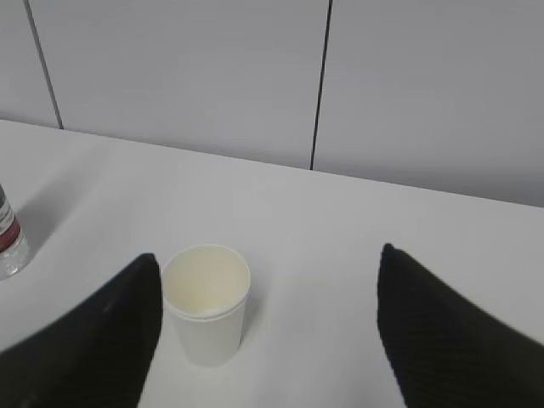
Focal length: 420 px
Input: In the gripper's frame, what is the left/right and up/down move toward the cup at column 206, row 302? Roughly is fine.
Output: Needs 6 centimeters to the left and 20 centimeters down to point at the cup at column 206, row 302.
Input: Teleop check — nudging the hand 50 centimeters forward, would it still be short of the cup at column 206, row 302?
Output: no
